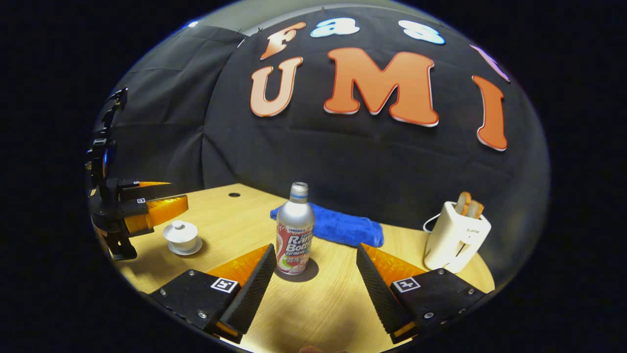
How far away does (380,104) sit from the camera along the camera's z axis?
38.8cm

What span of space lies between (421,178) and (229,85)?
100.4 centimetres

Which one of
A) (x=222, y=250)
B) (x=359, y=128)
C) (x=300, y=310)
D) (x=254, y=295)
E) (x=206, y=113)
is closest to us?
(x=254, y=295)

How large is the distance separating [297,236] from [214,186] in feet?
2.530

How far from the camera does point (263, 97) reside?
604 millimetres

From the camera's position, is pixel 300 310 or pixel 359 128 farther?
pixel 359 128

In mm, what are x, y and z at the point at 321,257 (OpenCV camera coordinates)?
(24, 165, 330)

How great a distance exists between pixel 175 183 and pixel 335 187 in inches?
36.63

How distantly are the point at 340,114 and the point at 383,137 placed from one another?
16.2 cm

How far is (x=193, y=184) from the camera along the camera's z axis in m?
0.770

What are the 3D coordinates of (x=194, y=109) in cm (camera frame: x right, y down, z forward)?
(-67.8, -54.8, 63.8)

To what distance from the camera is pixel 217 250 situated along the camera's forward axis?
1.005ft

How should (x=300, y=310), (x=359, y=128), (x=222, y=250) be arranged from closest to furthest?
1. (x=300, y=310)
2. (x=222, y=250)
3. (x=359, y=128)

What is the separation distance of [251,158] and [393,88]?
68.3 centimetres

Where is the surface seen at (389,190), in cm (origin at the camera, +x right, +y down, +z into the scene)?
(26.1, -0.4, 48.6)

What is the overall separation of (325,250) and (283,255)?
0.141m

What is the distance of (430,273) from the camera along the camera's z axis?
0.212 ft

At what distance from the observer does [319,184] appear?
1.985ft

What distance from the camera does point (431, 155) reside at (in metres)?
0.388

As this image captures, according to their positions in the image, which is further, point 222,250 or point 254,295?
point 222,250

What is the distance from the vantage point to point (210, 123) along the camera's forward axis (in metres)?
0.682

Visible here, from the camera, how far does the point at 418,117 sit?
34.6 cm

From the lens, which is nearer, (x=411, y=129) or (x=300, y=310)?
(x=300, y=310)
